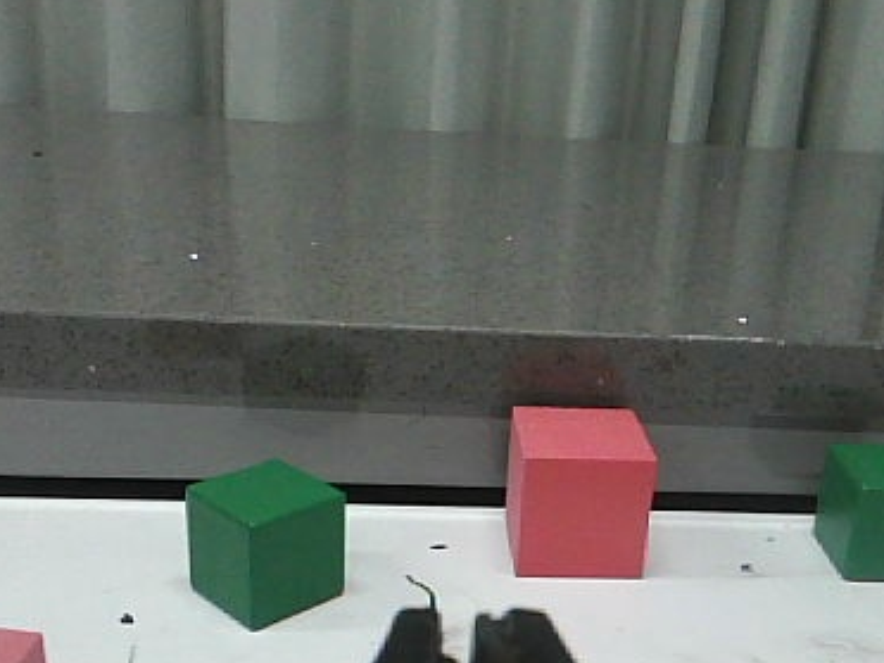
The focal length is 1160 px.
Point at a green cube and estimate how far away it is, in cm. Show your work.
Position in the image: (262, 523)
Endpoints: (262, 465), (271, 621)
Apparent span = sqrt((271 - 262)^2 + (621 - 465)^2) = 156 px
Actual span: about 6.8 cm
Distance from the camera = focal length * actual span / apparent span = 1160 * 6.8 / 156 = 50.6 cm
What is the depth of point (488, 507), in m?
0.60
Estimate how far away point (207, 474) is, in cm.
58.9
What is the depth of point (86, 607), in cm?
49.0
